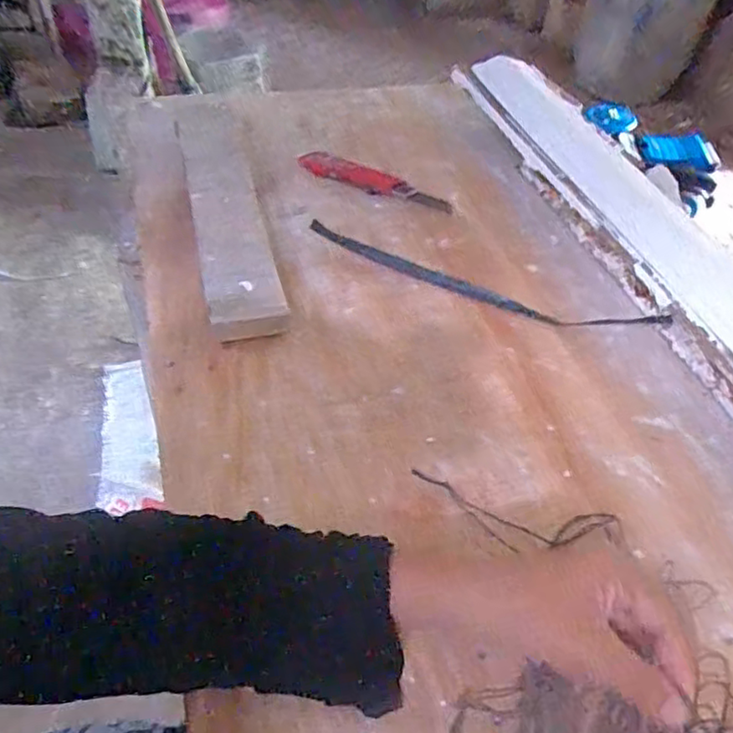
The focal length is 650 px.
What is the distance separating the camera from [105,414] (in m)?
1.446

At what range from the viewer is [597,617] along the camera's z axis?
0.309 m

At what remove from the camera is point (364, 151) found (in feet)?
2.641

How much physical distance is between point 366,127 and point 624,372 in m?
0.468

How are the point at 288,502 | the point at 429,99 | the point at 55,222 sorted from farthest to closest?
the point at 55,222
the point at 429,99
the point at 288,502

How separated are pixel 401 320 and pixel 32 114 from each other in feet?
6.677

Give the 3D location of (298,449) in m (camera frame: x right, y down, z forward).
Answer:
(-0.051, 0.062, 0.481)

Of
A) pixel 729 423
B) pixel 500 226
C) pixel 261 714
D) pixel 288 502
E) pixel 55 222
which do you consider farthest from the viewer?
pixel 55 222

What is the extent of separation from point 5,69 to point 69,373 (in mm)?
1220

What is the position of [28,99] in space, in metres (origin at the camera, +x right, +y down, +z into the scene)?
(-1.090, -0.858, 2.089)

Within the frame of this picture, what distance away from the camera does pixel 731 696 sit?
1.273 feet

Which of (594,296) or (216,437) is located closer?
(216,437)

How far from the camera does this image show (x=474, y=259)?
2.161ft

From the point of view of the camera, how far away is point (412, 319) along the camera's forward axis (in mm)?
581

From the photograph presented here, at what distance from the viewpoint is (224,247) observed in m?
0.596

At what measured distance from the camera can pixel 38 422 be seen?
1423 millimetres

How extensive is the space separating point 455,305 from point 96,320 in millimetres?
1260

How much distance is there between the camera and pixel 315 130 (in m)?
0.829

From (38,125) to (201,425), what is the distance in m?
2.029

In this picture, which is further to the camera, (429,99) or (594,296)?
(429,99)

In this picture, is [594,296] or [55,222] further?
[55,222]

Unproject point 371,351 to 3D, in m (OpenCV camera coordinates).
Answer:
(0.005, -0.013, 0.555)

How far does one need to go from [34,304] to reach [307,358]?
1.369 m
